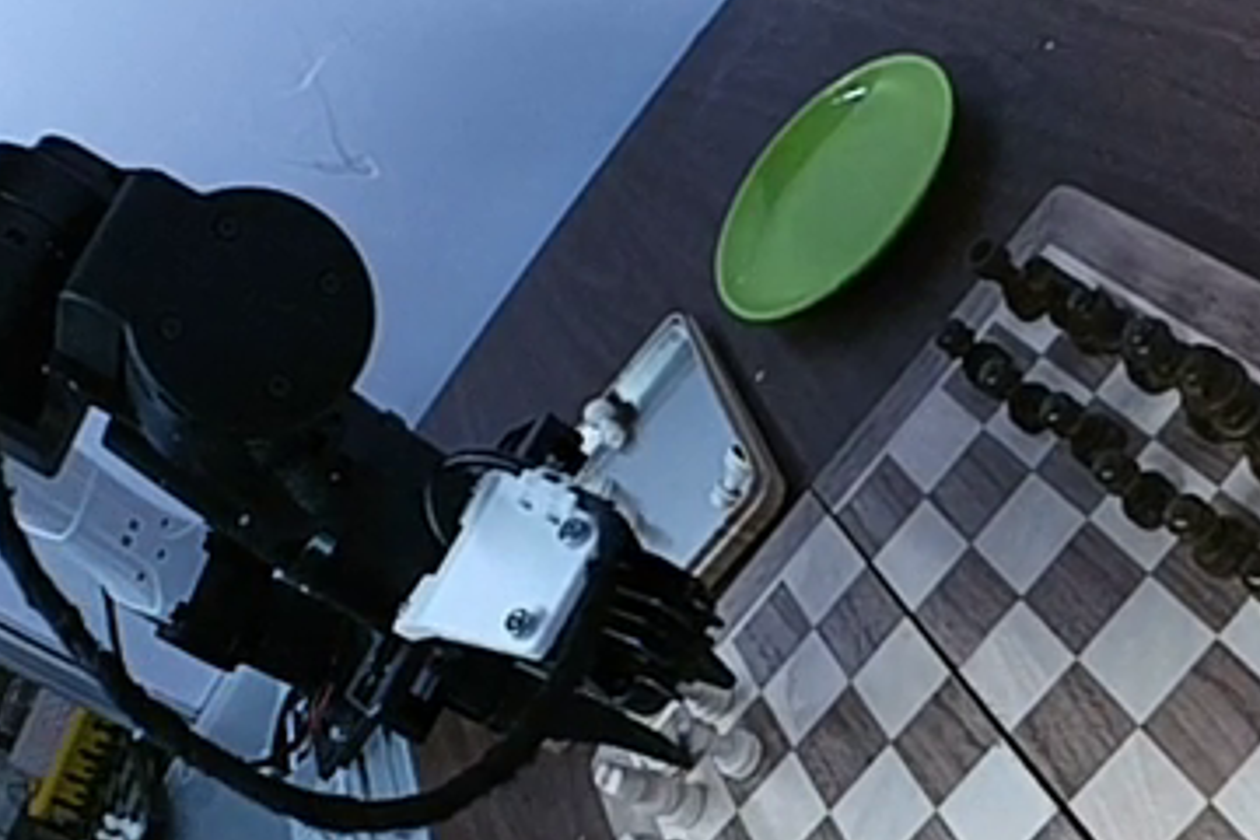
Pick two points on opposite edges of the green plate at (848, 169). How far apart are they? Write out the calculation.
Real span ≈ 15.0 cm
Edge pixels: (724, 299), (944, 79)
Apparent span = √((944 − 724)² + (299 − 79)²) = 311 px
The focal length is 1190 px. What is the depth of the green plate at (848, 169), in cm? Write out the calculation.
Depth = focal length × real span / apparent span = 1190 × 15.0 / 311 = 57.4 cm
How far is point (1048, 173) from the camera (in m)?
0.470
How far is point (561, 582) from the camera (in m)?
0.265
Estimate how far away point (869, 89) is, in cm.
58.8
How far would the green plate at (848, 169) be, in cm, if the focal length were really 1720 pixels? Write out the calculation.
Depth = focal length × real span / apparent span = 1720 × 15.0 / 311 = 83.0 cm
